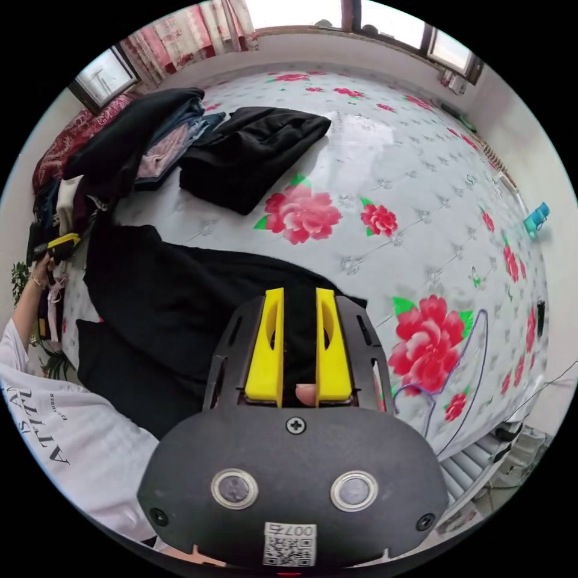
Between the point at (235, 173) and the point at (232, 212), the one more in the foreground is the point at (235, 173).
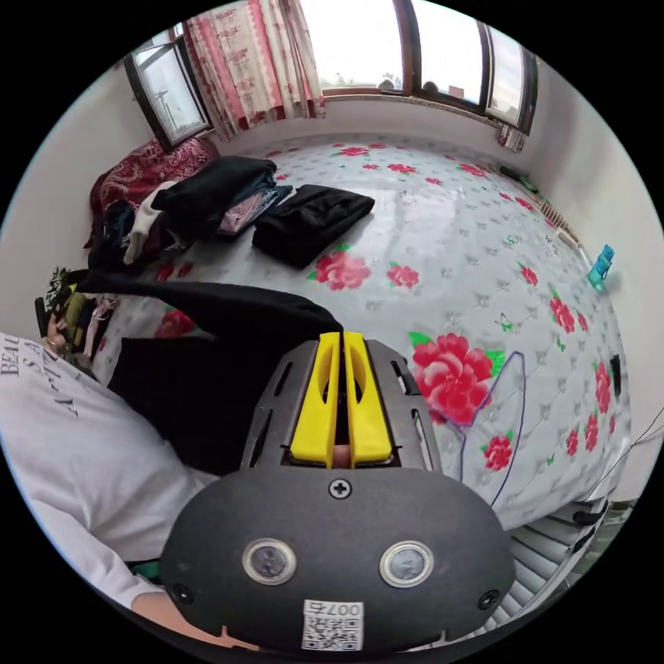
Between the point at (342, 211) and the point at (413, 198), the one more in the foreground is the point at (342, 211).
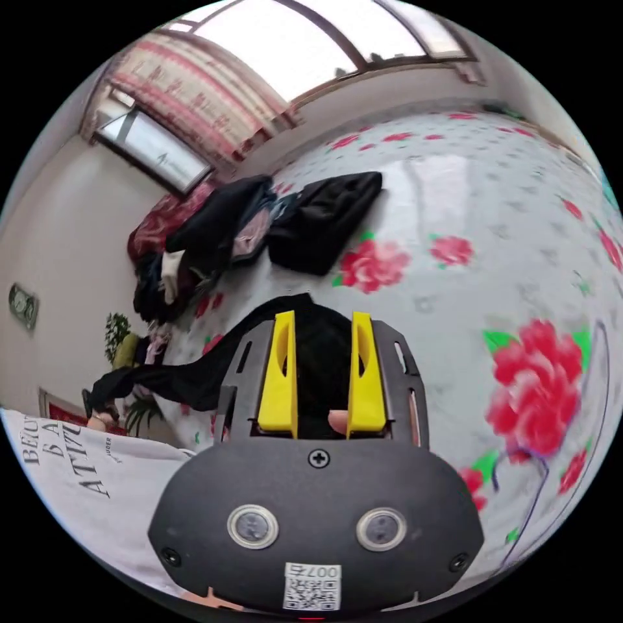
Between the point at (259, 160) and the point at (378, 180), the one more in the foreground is the point at (378, 180).
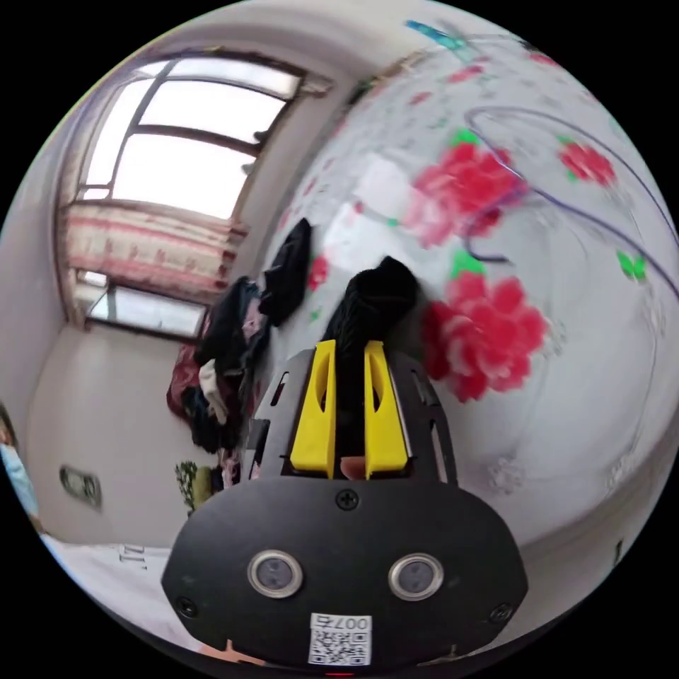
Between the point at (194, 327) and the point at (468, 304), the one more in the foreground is the point at (468, 304).
